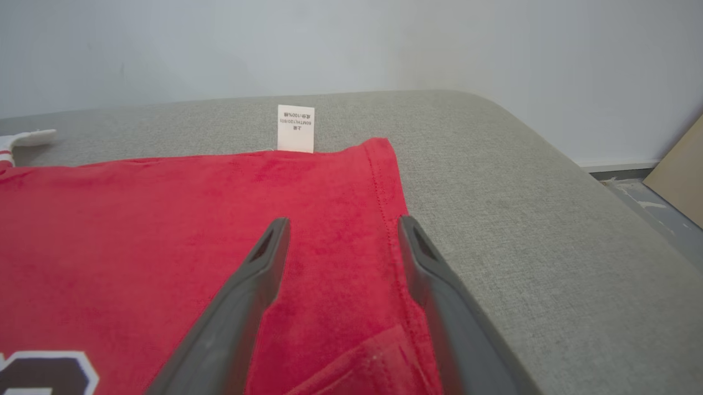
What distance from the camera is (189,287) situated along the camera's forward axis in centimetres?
12.3

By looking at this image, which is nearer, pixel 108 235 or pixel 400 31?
pixel 108 235

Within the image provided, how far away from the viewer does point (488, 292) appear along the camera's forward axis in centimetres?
13.4

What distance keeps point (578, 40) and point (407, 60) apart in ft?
1.019

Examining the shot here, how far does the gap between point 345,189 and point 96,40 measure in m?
0.467

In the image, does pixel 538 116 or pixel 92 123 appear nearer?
pixel 92 123

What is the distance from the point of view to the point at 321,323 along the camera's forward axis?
11.6cm

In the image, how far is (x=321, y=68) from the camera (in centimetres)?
44.7

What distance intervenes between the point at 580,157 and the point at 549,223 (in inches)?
27.07

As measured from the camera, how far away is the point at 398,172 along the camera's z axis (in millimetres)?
197

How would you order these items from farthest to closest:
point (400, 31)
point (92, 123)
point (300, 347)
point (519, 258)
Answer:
point (400, 31), point (92, 123), point (519, 258), point (300, 347)

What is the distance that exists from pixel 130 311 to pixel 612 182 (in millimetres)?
1026

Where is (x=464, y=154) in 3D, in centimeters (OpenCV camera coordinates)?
(9.1, -3.5, 22.0)

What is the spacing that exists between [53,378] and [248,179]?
0.124 m

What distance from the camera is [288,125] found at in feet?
0.624

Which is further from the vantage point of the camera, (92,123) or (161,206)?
(92,123)

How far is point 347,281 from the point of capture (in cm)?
13.1

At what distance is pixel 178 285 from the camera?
12.3cm

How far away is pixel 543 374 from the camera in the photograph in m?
0.107

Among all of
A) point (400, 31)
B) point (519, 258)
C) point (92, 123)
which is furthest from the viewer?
point (400, 31)

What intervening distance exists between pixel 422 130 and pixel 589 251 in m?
0.149

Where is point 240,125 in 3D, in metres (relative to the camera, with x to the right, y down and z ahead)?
(-0.100, -0.065, 0.243)

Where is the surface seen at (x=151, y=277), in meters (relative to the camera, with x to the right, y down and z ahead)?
(-0.093, 0.037, 0.125)
